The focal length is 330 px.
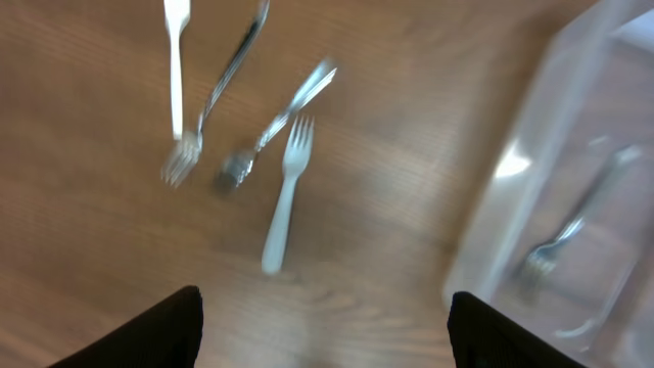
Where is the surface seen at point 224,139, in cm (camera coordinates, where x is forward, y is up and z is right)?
(34.4, 4.7, -10.7)

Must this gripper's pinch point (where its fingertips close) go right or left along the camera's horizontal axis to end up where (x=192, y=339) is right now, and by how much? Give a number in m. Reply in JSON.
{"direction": "left", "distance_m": 0.036}

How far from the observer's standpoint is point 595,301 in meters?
0.336

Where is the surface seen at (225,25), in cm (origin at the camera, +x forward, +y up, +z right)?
(33.8, 16.4, -10.5)

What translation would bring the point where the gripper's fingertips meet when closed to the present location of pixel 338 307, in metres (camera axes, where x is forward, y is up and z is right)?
(0.254, -0.095, 0.013)

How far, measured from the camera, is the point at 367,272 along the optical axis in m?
0.346

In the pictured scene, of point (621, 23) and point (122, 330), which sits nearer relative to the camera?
point (122, 330)

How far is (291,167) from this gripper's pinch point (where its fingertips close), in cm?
25.3

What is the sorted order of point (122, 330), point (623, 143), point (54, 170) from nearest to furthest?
1. point (122, 330)
2. point (623, 143)
3. point (54, 170)

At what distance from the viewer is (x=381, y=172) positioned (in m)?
0.339

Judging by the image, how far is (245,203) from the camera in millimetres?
347

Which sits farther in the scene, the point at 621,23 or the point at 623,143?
the point at 623,143

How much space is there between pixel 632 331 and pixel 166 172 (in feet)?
1.666

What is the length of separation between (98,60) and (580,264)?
0.543 m

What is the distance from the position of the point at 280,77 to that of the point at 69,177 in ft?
0.830

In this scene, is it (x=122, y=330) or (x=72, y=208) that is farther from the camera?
(x=72, y=208)

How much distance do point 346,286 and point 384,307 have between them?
0.148 feet

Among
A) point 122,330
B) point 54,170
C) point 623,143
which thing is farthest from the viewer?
point 54,170

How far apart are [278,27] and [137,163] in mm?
205

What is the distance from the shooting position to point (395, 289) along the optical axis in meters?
0.345

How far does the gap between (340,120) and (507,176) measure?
0.581 ft

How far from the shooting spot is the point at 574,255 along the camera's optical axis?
1.096 feet

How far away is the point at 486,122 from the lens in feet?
1.084

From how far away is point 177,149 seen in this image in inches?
13.68

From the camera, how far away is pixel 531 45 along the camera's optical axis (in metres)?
0.324

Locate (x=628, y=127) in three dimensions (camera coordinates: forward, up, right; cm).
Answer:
(32.4, 5.7, 29.7)

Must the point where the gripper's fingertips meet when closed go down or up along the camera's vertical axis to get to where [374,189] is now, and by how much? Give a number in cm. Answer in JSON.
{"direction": "up", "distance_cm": 2.9}
